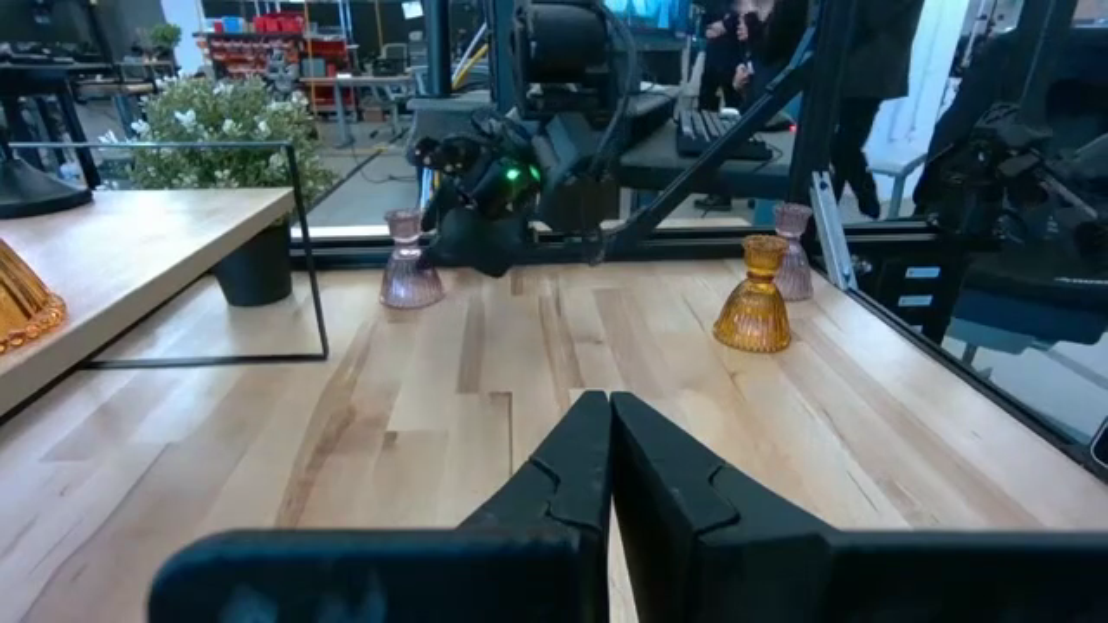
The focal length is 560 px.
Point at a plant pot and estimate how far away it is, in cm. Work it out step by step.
Pixel: (251, 274)
Edge pixels: (221, 290), (289, 256)
Span in the image = sqrt((289 - 221)**2 + (290 - 256)**2) = 76 px
Real span ~ 7.4 cm
Distance from the camera = focal length * real span / span in the image = 560 * 7.4 / 76 = 54.5 cm
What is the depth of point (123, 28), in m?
3.319
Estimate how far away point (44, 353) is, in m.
0.195
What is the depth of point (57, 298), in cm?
21.8
